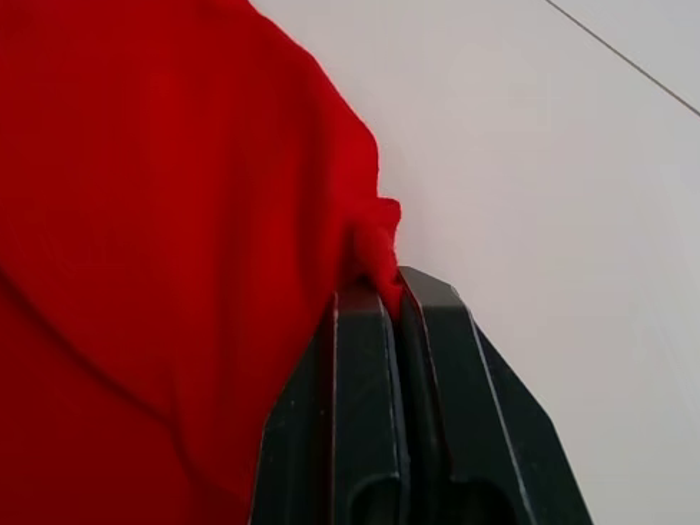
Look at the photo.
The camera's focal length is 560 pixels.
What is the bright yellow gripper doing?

The gripper is black, not yellow; it's holding red fabric.

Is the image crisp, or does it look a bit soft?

The image looks a bit soft, with little fine detail.

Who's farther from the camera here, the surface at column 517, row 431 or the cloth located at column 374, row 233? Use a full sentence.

Between the surface at column 517, row 431 and the cloth located at column 374, row 233, the object deeper in the scene is the cloth located at column 374, row 233.

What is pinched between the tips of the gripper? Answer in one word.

Fabric

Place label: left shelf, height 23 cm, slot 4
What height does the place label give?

The label gives a height of 23 cm.

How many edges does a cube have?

A cube has 12 edges.

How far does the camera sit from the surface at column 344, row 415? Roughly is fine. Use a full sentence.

The distance from the camera to the surface at column 344, row 415 is 6 centimetres.

